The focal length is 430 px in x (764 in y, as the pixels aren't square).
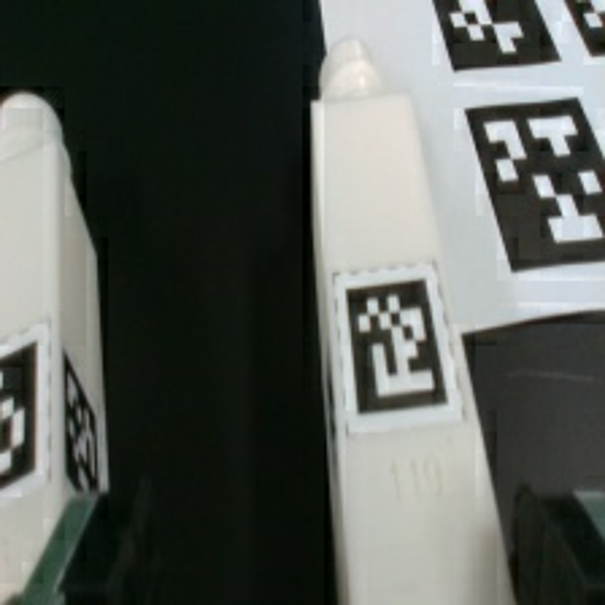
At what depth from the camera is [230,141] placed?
16.9 centimetres

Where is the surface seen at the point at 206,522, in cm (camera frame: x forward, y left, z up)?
(11.5, 2.7, -3.4)

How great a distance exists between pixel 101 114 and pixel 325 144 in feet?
0.348

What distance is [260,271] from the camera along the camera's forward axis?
0.145 metres

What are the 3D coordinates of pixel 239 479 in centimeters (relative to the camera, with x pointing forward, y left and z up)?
(11.9, 1.9, -2.9)

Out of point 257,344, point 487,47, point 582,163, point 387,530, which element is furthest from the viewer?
point 487,47

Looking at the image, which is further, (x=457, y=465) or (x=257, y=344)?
(x=257, y=344)

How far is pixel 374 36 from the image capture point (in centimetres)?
19.0

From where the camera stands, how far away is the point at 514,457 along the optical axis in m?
0.120

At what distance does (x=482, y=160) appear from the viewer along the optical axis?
16.1 centimetres

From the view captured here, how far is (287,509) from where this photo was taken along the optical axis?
116mm

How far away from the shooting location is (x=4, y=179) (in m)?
0.120

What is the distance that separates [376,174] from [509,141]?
7.6 cm

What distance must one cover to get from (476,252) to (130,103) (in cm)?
14.0

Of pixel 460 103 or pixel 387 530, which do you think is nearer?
pixel 387 530

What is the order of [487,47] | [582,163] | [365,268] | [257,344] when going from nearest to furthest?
[365,268] → [257,344] → [582,163] → [487,47]

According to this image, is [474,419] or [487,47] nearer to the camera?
[474,419]

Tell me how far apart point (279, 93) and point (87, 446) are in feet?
0.353

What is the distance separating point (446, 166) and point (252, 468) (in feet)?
0.314

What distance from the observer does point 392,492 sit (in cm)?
8.6

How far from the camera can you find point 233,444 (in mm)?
123

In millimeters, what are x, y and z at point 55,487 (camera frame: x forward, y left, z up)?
(90, 53, -23)
